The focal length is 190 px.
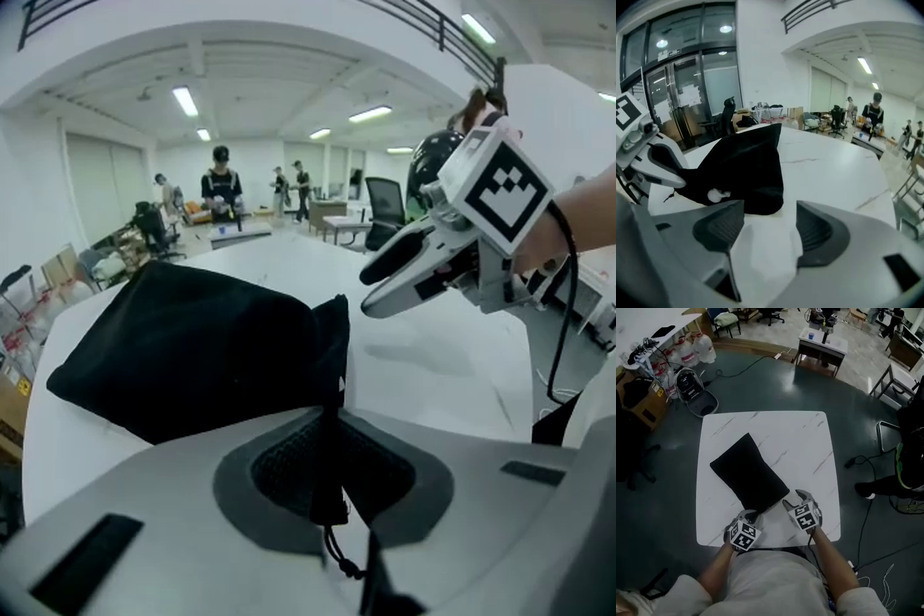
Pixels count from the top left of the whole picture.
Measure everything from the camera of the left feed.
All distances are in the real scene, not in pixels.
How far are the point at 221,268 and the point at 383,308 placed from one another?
0.362m

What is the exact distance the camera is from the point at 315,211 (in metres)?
4.044

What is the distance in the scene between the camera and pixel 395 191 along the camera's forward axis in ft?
5.233

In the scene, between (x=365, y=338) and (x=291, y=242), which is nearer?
(x=365, y=338)

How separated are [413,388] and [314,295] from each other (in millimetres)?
206

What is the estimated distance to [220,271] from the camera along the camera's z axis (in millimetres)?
406

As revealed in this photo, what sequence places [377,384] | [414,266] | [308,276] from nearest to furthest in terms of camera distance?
[414,266] → [377,384] → [308,276]

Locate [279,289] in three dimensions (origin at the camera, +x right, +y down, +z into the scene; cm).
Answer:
(-4.9, -3.3, 34.2)

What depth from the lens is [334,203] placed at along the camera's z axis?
3.998m

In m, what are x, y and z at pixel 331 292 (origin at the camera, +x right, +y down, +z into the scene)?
(0.041, -0.026, 0.333)

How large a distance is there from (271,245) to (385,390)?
484 mm

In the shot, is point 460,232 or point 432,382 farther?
point 432,382

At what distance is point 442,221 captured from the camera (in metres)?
0.142

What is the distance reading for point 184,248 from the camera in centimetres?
375.6

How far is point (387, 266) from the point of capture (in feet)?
0.741

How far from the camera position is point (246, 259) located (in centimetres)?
45.5

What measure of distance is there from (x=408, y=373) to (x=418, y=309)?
0.138 m
